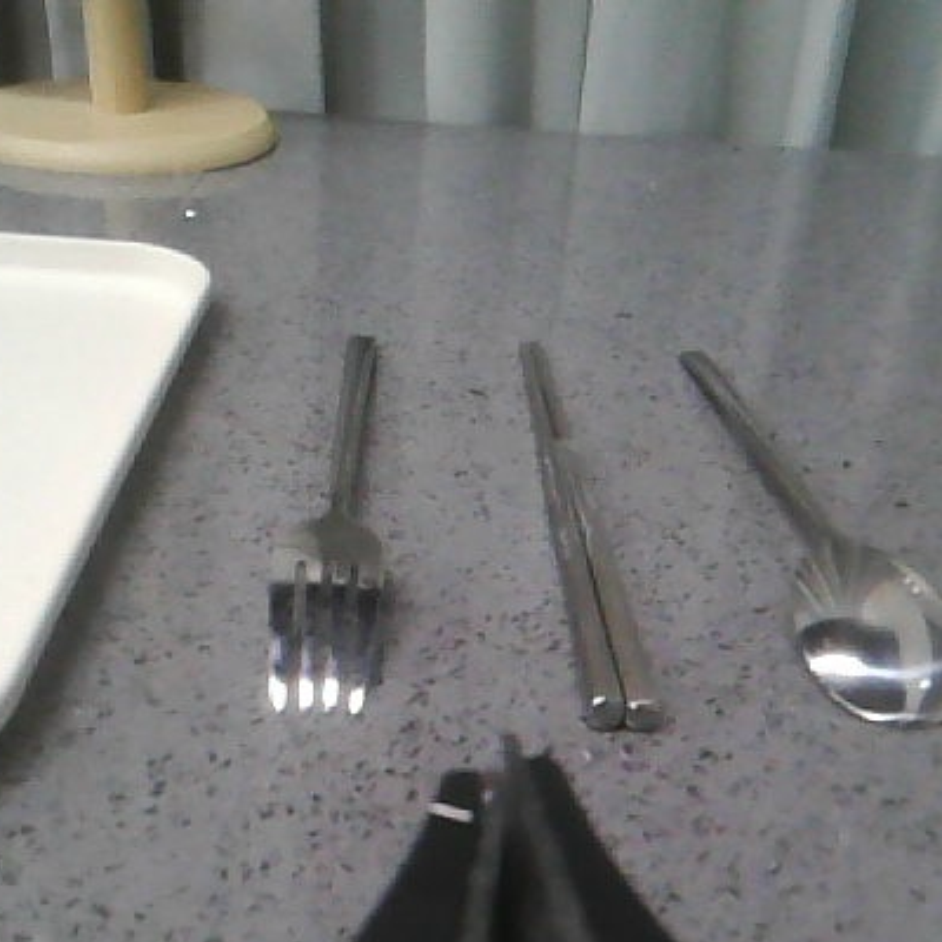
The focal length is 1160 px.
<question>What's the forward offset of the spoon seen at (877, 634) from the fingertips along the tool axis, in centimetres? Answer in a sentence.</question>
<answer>To be level with the spoon seen at (877, 634), the gripper must still advance 14 cm.</answer>
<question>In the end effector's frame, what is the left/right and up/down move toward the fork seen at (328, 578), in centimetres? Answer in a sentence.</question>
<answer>To center the fork seen at (328, 578) on the tool axis, the gripper moves 4 cm to the left and 2 cm down.</answer>
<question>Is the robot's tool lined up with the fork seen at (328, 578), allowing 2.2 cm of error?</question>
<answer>No.</answer>
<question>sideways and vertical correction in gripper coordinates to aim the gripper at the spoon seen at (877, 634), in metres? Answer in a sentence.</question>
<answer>The alignment correction needed for the spoon seen at (877, 634) in the gripper's frame is 0.08 m to the right and 0.04 m down.</answer>
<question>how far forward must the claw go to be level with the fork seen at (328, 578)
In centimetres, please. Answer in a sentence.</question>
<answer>Measured along the approach axis, the fingertips are short of the fork seen at (328, 578) by 13 cm.</answer>
